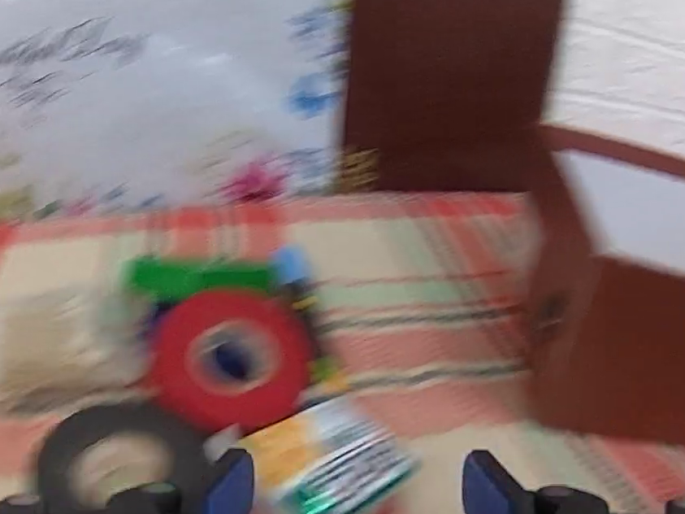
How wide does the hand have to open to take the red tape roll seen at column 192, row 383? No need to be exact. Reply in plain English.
Looks like 0.07 metres.
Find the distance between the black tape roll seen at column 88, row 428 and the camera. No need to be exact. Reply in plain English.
It's 0.23 metres away.
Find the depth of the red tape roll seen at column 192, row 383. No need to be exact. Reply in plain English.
About 0.25 metres.
